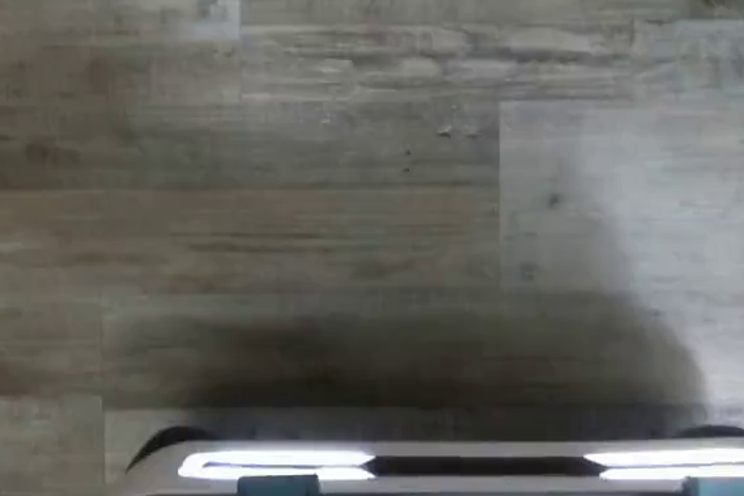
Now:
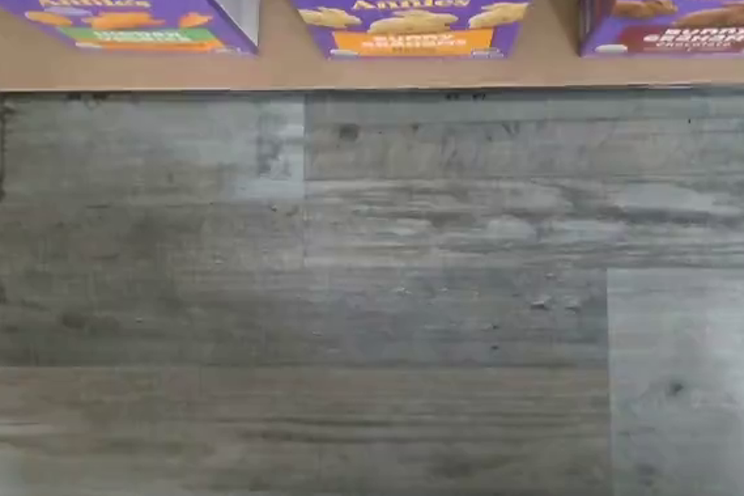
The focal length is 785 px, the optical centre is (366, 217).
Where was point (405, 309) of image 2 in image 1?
[331, 138]
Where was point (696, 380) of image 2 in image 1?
[570, 193]
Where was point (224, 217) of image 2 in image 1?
[169, 58]
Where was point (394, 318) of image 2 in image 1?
[321, 146]
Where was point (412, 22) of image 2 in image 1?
out of view
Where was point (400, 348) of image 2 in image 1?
[326, 172]
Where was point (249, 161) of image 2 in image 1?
[190, 6]
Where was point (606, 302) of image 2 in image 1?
[498, 130]
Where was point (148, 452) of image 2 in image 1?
[109, 262]
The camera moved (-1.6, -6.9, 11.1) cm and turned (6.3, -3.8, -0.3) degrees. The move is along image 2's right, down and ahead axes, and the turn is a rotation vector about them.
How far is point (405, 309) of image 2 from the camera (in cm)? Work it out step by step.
Match in image 1: (331, 138)
Lens distortion: small
With the camera's turn undone = (331, 138) rotated by (-6.3, 3.8, 0.3) degrees = (383, 225)
Parallax in y = 225 - 309 = -84 px
Pixels from centre = 225 - 217 = 8 px
Depth = (focal length * move down - pixels from centre * move ahead) / parallax = (785 * (-6.9) - 8 * 11.1) / (-84) = (-5416.5 - 88.8) / (-84) = -5505.3 / (-84) = 65.5 cm
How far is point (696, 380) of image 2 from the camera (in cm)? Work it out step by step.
Match in image 1: (570, 193)
Lens distortion: small
With the camera's turn undone = (570, 193) rotated by (-6.3, 3.8, 0.3) degrees = (627, 281)
Parallax in y = 281 - 380 = -99 px
Pixels from centre = 281 - 217 = 64 px
Depth = (focal length * move down - pixels from centre * move ahead) / parallax = (785 * (-6.9) - 64 * 11.1) / (-99) = (-5416.5 - 710.4) / (-99) = -6126.9 / (-99) = 61.9 cm
